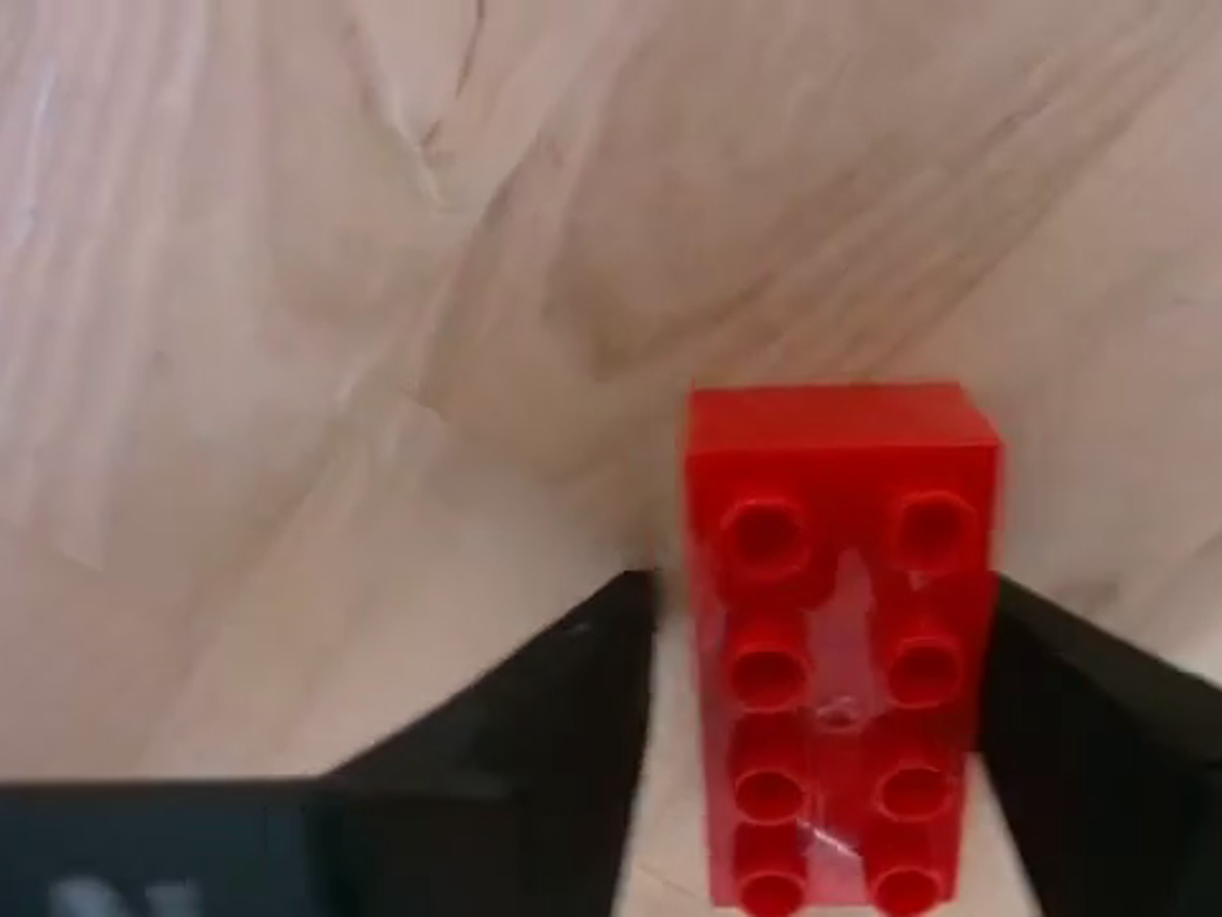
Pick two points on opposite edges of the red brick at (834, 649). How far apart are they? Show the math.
Actual size ≈ 3.0 cm
Endpoints: (696, 649), (983, 649)
Size in the image = 983 - 696 = 287 px
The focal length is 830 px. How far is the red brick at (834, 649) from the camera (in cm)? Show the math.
Depth = focal length · actual size / size in the image = 830 · 3.0 / 287 = 8.7 cm
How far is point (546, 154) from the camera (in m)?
0.084
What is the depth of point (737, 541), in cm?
7.9
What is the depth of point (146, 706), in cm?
11.4
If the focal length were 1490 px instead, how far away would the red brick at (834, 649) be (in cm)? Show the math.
Depth = focal length · actual size / size in the image = 1490 · 3.0 / 287 = 15.6 cm
